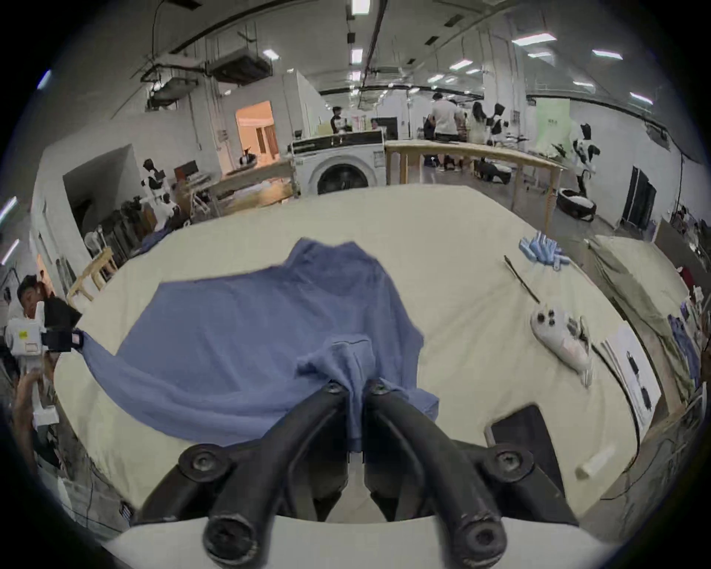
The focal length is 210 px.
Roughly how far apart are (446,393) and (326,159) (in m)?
1.36

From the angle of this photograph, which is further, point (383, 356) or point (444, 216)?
point (444, 216)

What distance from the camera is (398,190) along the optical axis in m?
0.86

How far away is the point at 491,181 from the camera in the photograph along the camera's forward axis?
3.05 metres

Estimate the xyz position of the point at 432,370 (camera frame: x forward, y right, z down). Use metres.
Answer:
(0.239, 0.097, 0.108)

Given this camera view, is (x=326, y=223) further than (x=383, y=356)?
Yes

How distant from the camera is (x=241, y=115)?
14.101 feet

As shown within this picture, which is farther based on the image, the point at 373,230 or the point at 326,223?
the point at 326,223

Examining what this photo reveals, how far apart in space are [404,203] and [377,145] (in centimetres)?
71.0

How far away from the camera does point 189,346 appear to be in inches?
11.46

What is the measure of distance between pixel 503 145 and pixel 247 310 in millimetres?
4400

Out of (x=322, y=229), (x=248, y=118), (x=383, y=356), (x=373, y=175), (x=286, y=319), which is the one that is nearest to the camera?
(x=383, y=356)

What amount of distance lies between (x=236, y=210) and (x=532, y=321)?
193.5 cm

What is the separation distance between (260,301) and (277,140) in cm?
636.2

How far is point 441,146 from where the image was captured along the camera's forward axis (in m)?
1.10

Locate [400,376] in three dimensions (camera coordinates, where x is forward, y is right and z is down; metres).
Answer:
(0.232, 0.053, 0.109)

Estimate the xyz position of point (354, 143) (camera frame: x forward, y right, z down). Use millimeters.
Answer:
(1115, -8, -875)

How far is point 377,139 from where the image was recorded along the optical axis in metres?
1.11

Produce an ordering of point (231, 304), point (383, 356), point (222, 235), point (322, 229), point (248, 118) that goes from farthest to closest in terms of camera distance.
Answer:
1. point (248, 118)
2. point (222, 235)
3. point (322, 229)
4. point (231, 304)
5. point (383, 356)

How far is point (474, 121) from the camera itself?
111.45 inches

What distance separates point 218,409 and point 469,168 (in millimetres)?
4983

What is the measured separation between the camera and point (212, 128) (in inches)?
146.49

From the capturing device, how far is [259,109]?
13.932 feet
